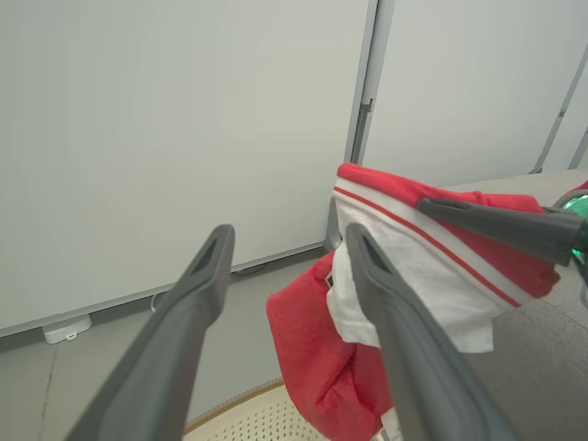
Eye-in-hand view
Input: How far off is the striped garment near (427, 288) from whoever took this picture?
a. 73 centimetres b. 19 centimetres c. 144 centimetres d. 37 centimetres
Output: b.
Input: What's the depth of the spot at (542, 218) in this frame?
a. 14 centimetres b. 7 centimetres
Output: a.
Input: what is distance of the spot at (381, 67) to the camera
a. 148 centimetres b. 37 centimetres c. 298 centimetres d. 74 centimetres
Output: d.
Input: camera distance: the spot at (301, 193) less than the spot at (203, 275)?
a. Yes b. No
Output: b.
